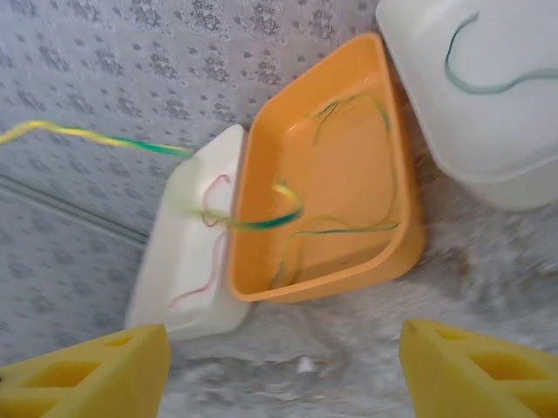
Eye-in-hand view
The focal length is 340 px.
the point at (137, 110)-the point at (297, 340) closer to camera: The point at (297, 340)
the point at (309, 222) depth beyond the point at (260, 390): 0.064 m
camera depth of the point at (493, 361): 0.072 m
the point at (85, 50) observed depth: 0.535 m
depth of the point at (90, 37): 0.519 m
